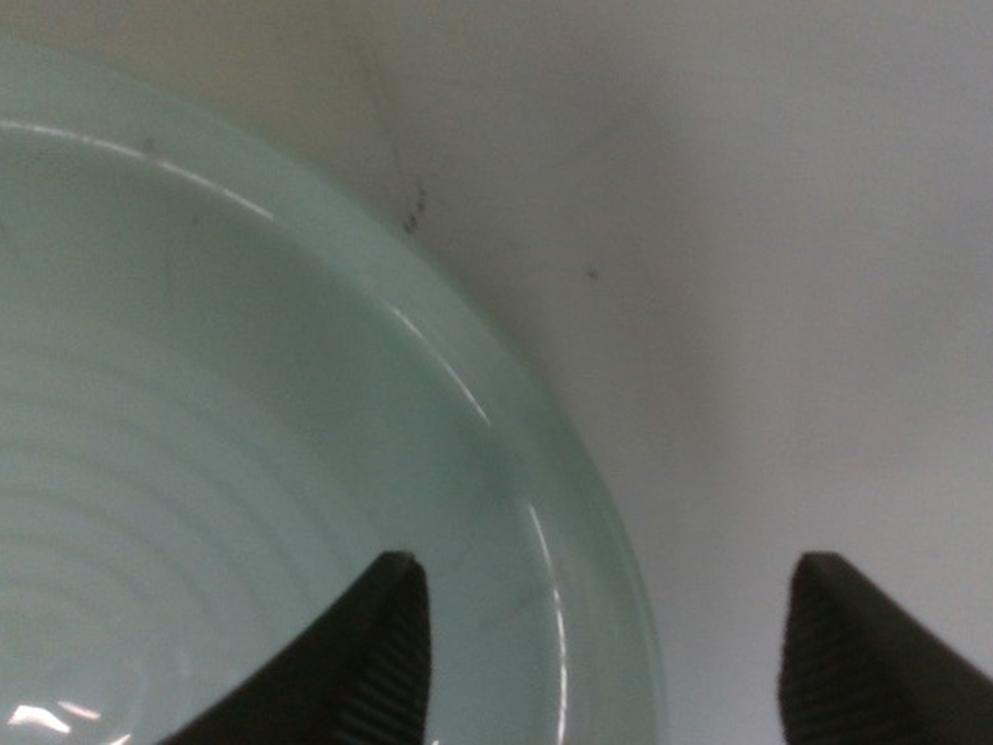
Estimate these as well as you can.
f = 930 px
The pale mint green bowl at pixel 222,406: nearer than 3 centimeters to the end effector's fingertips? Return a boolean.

False

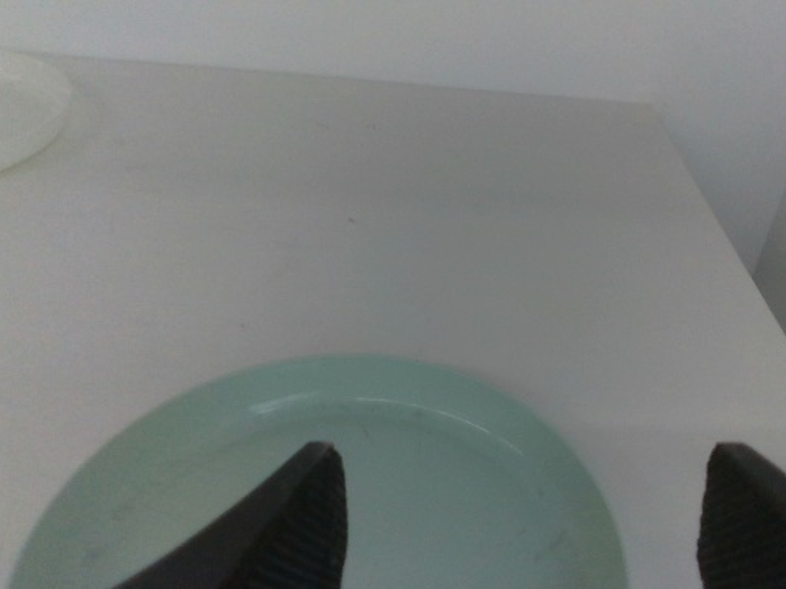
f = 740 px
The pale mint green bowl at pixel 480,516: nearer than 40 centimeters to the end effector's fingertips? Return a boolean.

True

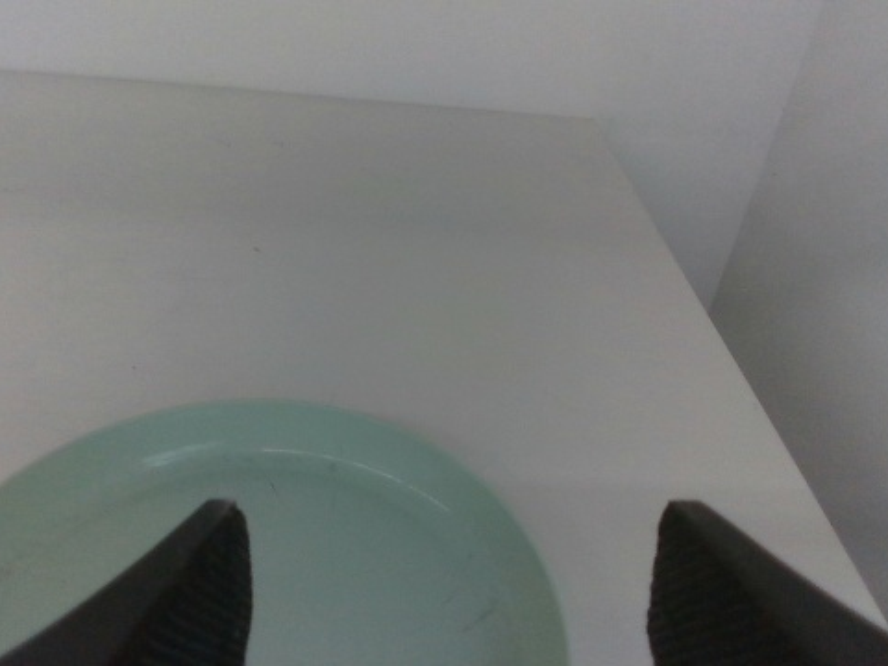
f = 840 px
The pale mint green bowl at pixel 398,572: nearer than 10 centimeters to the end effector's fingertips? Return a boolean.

False

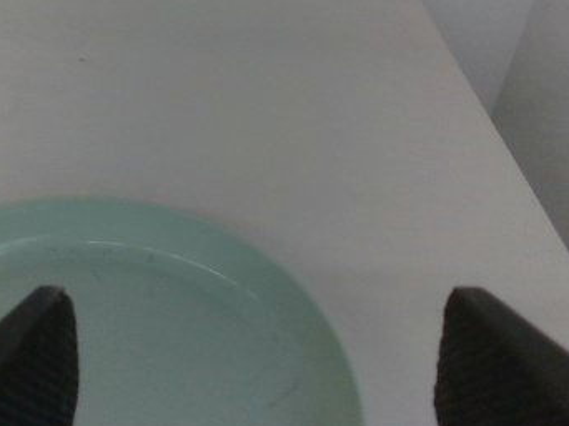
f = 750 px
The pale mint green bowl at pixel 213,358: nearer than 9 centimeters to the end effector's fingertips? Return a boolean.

False

